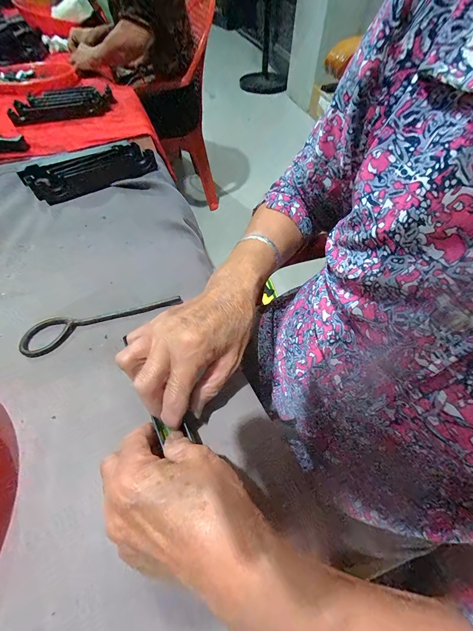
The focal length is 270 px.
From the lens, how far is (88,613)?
0.587 feet

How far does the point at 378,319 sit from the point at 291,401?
0.160 m

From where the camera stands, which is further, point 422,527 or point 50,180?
point 50,180

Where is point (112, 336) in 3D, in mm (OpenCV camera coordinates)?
(-139, 23, 301)

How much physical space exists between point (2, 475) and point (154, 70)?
117.3 centimetres

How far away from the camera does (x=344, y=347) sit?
24.4cm

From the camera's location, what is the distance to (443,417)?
0.170 m

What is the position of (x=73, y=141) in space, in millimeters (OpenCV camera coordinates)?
(-334, -358, 551)

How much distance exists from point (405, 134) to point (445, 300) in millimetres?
111

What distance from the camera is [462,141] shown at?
14.5 cm

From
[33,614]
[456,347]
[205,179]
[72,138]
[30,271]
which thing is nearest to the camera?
[456,347]

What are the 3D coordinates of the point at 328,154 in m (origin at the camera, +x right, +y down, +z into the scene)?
(0.091, -0.158, 0.264)

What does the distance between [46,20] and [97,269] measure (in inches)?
53.36

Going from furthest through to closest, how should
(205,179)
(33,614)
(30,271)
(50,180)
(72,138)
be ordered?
(205,179)
(72,138)
(50,180)
(30,271)
(33,614)

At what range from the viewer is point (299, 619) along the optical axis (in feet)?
0.383

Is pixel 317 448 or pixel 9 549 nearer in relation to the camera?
pixel 9 549

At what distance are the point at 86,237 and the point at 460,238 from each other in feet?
1.410

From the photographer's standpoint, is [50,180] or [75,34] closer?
[50,180]

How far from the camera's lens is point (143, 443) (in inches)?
7.38

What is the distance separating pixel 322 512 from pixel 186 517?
206 mm

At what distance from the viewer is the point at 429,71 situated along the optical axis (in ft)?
0.502

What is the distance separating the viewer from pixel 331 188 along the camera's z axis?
28.5 centimetres

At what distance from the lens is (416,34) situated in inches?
6.51
